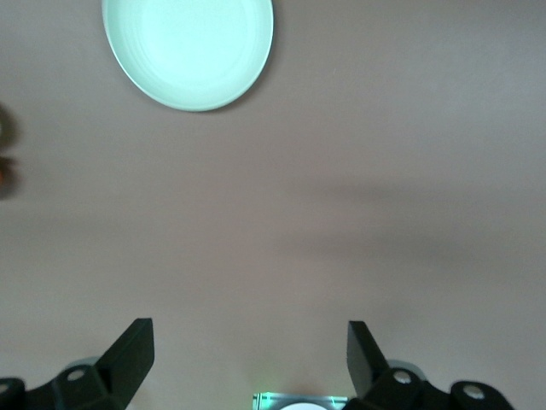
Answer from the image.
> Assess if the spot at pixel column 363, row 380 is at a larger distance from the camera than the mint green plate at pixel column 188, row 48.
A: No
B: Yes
A: No
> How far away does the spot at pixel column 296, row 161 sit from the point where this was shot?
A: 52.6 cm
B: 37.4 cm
A: 52.6 cm
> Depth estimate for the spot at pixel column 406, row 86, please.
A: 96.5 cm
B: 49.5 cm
B: 49.5 cm
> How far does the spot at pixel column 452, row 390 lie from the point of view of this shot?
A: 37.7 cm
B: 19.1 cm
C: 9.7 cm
C: 9.7 cm
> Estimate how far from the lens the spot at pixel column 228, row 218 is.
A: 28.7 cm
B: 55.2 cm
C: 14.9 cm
B: 55.2 cm
